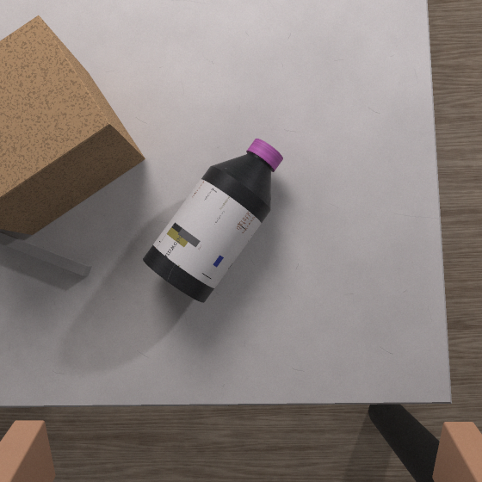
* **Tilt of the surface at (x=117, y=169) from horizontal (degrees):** 90 degrees
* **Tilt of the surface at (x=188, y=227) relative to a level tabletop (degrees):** 20 degrees
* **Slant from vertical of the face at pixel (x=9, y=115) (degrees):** 90 degrees
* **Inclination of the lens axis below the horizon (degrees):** 84 degrees
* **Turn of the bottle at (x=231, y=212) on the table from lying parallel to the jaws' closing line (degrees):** 54 degrees
